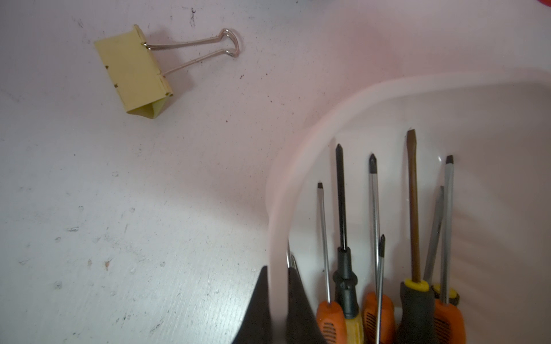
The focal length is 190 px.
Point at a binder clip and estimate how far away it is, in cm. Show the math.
Pixel: (138, 79)
Opposite edges: (113, 85), (230, 30)
Size in the image = √((230 - 113)² + (85 - 30)²) = 129 px
Real size ≈ 9.6 cm
Depth = focal length · real size / size in the image = 190 · 9.6 / 129 = 14.1 cm
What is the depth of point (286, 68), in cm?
17.1
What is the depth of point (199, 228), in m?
0.155
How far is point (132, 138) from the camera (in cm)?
15.2
